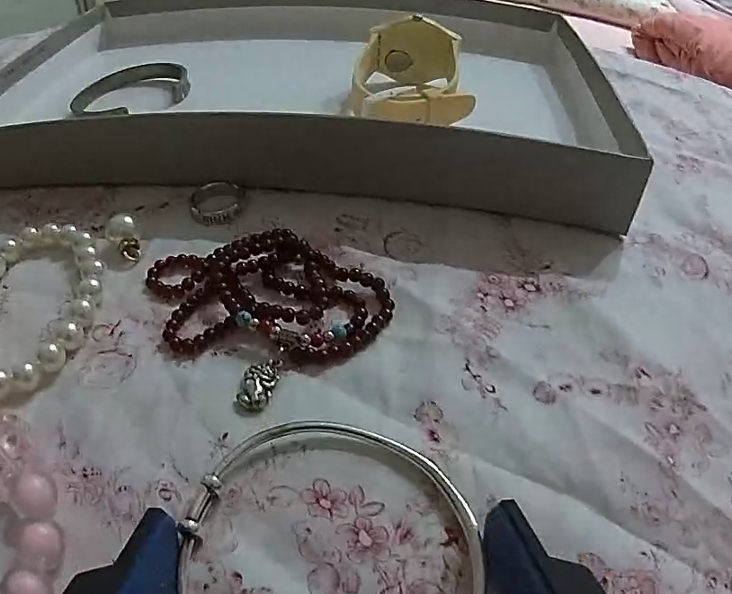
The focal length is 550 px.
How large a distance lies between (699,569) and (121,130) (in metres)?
0.236

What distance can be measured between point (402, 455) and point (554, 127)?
200mm

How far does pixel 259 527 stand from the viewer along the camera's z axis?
0.383 ft

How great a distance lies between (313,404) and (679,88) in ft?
1.212

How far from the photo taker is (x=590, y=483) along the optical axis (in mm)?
127

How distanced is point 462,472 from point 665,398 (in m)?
0.069

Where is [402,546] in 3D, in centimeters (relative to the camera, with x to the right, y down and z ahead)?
(0.9, 5.5, 11.5)

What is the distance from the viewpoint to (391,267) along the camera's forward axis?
18.0cm

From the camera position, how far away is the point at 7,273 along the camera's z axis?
178 mm

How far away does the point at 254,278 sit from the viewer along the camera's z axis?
175mm

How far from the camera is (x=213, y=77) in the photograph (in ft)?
0.967

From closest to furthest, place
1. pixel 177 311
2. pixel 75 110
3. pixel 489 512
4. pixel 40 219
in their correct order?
pixel 489 512 < pixel 177 311 < pixel 40 219 < pixel 75 110

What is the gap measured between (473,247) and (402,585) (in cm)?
11.8

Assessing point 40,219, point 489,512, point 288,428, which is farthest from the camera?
point 40,219

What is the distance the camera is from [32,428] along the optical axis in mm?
132

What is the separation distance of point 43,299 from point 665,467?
0.658 ft

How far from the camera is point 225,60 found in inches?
12.32

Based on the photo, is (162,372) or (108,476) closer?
(108,476)

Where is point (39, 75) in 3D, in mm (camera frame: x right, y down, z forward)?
(-203, -150, 291)

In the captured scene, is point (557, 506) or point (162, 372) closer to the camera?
point (557, 506)

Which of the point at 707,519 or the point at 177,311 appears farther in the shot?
the point at 177,311

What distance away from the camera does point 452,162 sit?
18.8cm

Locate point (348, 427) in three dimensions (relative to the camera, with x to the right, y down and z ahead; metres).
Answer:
(-0.004, 0.032, 0.136)
